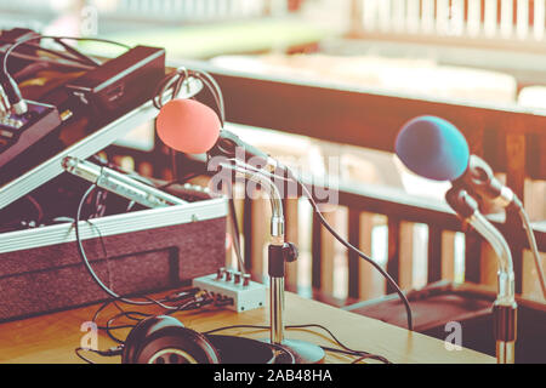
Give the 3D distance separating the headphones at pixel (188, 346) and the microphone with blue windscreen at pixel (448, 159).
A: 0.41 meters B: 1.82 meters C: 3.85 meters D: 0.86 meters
A
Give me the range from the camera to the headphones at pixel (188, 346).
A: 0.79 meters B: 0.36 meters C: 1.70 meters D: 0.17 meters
C
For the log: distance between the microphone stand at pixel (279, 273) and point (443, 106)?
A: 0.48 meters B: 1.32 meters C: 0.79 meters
C
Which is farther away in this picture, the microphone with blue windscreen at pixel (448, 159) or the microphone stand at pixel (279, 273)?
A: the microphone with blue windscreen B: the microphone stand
B
